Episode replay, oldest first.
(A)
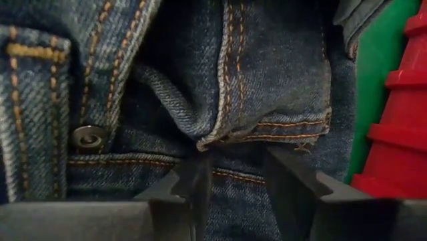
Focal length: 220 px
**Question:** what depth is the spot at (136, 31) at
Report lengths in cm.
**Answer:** 6.5 centimetres

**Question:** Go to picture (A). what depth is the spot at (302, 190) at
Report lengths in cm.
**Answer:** 6.6 centimetres

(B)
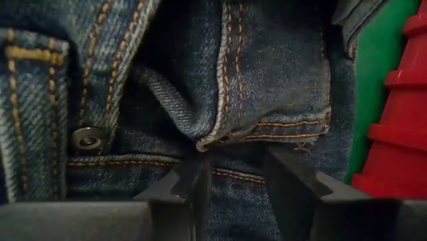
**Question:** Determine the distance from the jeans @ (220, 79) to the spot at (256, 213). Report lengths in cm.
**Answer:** 6.8 centimetres

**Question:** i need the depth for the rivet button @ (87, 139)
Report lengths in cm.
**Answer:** 7.6 centimetres

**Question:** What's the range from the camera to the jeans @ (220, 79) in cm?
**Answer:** 7.9 centimetres

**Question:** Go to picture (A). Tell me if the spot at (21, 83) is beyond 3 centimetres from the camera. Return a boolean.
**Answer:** True

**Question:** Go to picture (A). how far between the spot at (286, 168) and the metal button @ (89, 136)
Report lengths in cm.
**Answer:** 7.1 centimetres

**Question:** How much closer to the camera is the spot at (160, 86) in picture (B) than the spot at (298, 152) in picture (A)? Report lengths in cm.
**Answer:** 2.8 centimetres

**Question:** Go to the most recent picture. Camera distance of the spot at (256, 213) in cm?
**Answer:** 10.5 centimetres

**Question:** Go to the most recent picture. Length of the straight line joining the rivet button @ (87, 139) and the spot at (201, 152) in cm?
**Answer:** 4.3 centimetres

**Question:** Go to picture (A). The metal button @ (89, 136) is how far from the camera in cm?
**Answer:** 7.6 centimetres

